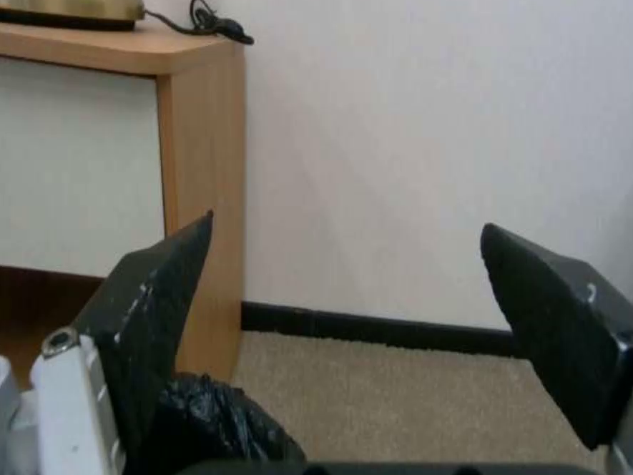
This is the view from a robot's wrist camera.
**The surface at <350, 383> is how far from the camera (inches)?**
About 26.7in from the camera.

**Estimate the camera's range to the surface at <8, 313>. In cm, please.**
58.4cm, roughly.

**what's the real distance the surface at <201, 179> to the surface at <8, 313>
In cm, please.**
Straight line: 45.4cm.

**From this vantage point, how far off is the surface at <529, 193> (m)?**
It's roughly 0.661m from the lens.

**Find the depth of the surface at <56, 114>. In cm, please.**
The camera is 28.5cm from the surface at <56, 114>.

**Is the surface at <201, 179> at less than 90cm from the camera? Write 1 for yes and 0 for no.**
1

